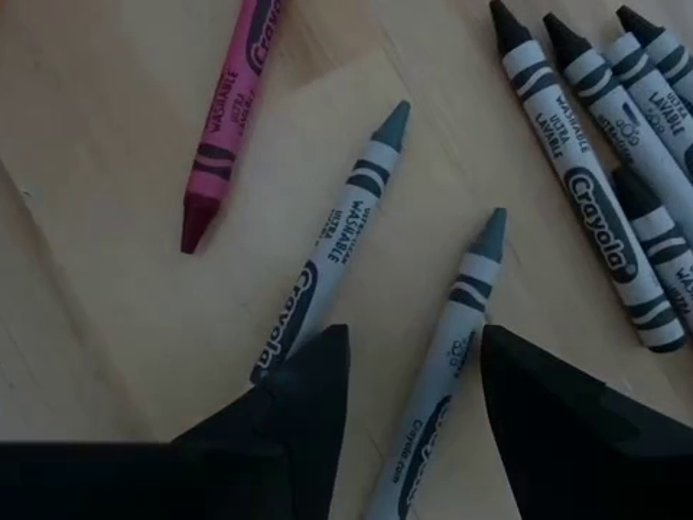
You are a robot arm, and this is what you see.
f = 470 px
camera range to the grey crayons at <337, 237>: 10.5 cm
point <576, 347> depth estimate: 11.0 cm
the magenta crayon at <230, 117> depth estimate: 10.8 cm
